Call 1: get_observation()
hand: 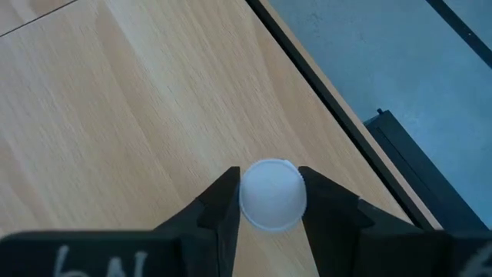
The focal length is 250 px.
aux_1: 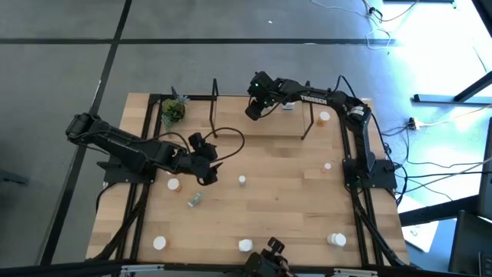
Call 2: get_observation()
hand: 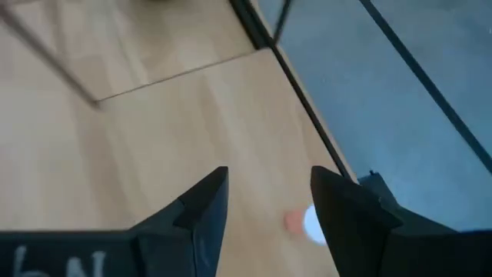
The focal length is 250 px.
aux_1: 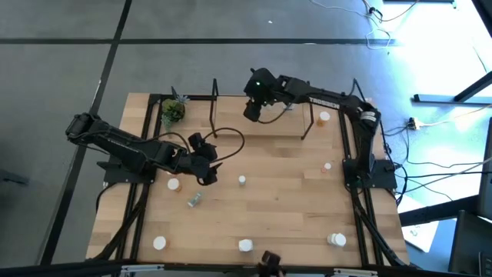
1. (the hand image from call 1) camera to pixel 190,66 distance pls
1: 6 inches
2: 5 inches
1
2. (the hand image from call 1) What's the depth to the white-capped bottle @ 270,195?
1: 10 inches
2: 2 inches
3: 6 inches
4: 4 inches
4
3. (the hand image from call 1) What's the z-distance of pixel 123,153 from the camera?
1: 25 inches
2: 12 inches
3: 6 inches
3
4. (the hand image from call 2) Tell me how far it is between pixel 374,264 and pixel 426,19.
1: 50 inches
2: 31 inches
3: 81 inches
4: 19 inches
3
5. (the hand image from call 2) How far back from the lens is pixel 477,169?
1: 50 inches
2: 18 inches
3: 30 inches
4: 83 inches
1
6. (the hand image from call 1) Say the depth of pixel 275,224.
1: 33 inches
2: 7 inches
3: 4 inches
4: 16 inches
3
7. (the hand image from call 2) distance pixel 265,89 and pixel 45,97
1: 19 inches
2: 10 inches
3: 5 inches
2
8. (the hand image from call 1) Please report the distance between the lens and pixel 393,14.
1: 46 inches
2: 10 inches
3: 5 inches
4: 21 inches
1
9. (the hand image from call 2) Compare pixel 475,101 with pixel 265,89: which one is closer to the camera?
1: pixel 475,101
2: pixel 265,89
2
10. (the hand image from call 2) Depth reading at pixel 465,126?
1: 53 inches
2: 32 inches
1
